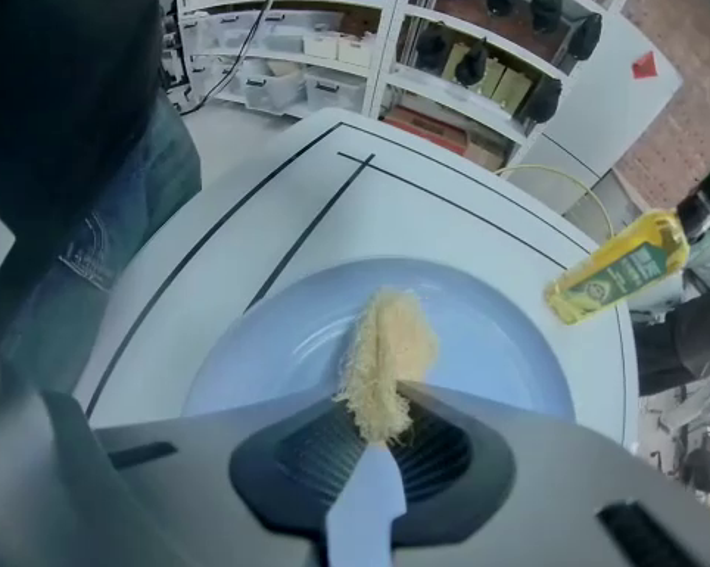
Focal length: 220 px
- i need the depth for the pale blue plate near 498,340
(A) 0.220 m (B) 0.152 m (C) 0.104 m
- (B)
- Work out how far point 464,374 is from the camera's viewpoint.
(A) 0.088 m (B) 0.145 m (C) 0.238 m
- (B)
- Nearer to camera: point 251,198, or point 482,177?
(A) point 482,177 (B) point 251,198
- (B)
